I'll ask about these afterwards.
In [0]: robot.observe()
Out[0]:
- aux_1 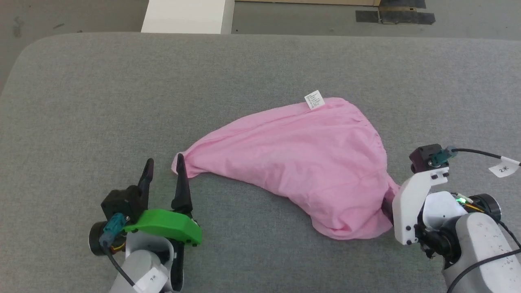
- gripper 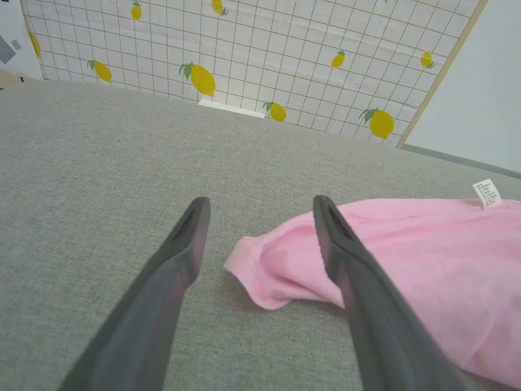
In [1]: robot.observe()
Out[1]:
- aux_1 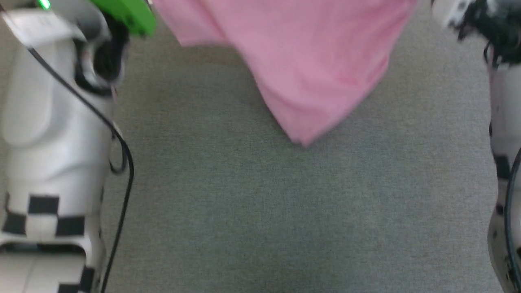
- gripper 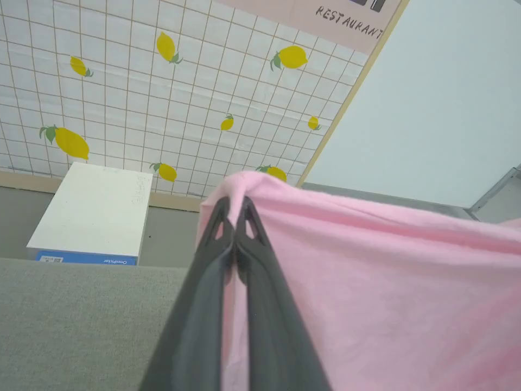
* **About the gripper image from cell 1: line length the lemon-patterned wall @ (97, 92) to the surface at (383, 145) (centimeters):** 102.5
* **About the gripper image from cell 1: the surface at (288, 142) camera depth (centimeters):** 76.3
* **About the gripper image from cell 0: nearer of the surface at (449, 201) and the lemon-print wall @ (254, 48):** surface at (449, 201)
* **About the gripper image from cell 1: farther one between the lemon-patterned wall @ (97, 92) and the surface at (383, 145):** surface at (383, 145)
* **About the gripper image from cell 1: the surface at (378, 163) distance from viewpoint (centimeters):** 117.9
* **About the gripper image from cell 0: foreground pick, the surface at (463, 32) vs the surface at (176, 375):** surface at (176, 375)
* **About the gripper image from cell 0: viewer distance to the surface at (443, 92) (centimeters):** 93.5
